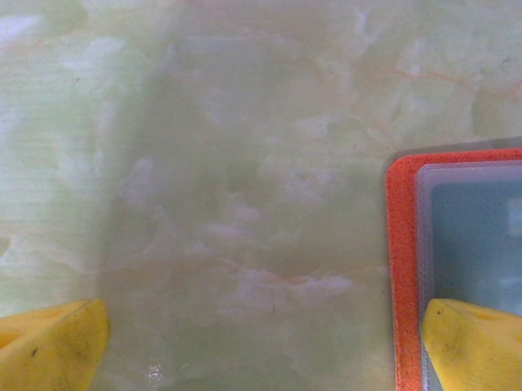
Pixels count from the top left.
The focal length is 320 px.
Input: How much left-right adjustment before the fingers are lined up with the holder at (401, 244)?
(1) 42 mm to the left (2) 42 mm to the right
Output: 2
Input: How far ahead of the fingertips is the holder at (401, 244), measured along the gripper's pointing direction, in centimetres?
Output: 1.0 cm.
